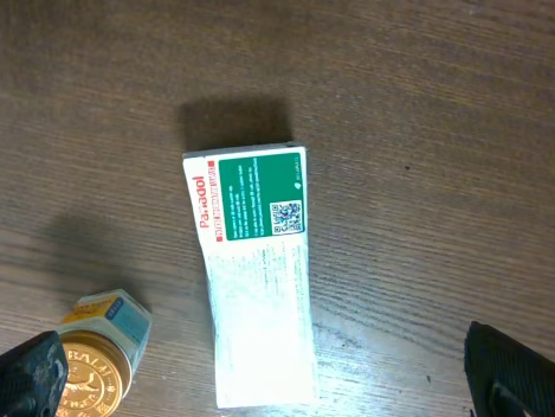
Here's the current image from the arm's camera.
the container located at (104, 329) sideways distance from gripper (m; use signs: + is right): -0.06
depth at the container located at (104, 329) (m): 0.16
